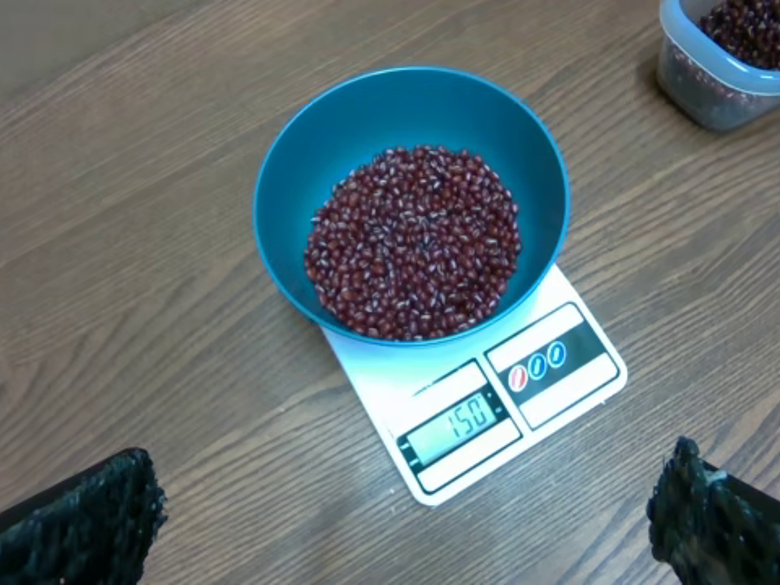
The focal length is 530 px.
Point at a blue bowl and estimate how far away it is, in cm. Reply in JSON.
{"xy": [405, 106], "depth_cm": 32.7}
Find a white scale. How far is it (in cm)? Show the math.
Pixel: (467, 398)
Edge pixels: (373, 422), (583, 302)
Apparent size = sqrt((583 - 373)**2 + (422 - 302)**2) = 242 px
Physical size ~ 15.2 cm
Distance = focal length * physical size / apparent size = 530 * 15.2 / 242 = 33.3 cm
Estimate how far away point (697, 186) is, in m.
0.385
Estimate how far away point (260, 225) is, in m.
0.281
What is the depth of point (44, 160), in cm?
42.7
